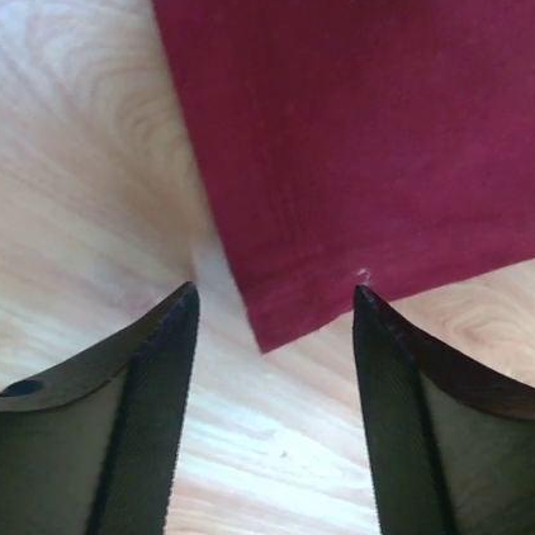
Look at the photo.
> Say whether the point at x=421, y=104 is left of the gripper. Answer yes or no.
No
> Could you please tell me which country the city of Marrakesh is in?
Marrakesh is in Morocco.
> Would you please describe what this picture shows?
A dark red piece of fabric lies on a light wood-grain surface, with its corner between two dark gripper fingers.
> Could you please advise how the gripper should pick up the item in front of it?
Pinch it gently by the corner.
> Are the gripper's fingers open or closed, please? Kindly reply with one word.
Open
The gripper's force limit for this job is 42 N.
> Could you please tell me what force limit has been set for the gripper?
The gripper's force limit is set to 42 N.
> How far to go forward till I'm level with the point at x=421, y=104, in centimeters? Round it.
3
